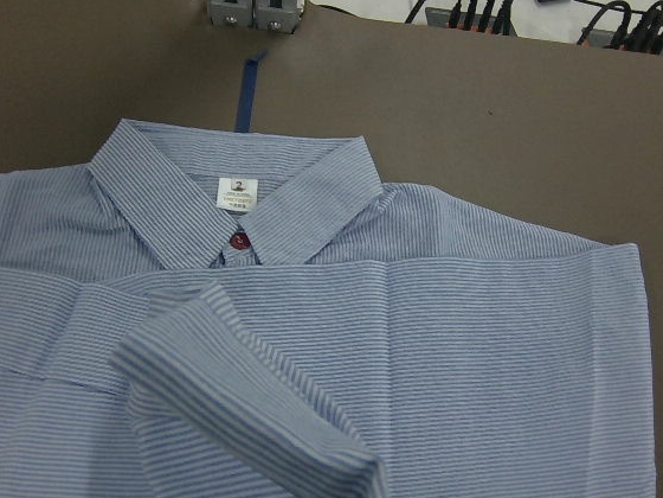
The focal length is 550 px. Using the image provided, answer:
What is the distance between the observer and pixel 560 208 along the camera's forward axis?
397mm

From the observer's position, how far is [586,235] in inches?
15.42

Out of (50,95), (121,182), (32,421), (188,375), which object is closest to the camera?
(188,375)

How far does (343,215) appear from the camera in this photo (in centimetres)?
36.0

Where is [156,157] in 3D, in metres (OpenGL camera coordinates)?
(-0.114, 0.060, -0.359)

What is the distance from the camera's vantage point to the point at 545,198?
0.398m

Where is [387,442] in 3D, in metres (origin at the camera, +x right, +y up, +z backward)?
(0.032, -0.110, -0.315)

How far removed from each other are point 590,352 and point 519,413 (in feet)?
0.208

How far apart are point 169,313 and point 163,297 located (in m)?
0.117

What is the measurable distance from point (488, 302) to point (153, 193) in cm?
22.8

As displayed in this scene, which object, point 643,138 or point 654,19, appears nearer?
point 643,138

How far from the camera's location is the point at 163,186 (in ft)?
1.166

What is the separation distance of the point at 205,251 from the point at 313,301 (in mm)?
74

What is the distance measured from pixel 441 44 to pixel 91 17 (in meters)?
0.267

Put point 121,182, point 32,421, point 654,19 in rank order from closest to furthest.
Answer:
point 32,421
point 121,182
point 654,19

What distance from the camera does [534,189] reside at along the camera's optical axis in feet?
1.313

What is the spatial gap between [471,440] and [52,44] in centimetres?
38.8

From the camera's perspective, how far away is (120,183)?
1.151 ft

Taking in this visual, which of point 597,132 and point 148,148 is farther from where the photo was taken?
point 597,132

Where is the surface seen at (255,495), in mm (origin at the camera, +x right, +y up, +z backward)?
(-29, -95, -213)

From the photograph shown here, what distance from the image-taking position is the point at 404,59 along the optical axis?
42.8cm

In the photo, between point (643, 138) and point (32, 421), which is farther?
point (643, 138)

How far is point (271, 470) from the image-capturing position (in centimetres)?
18.2
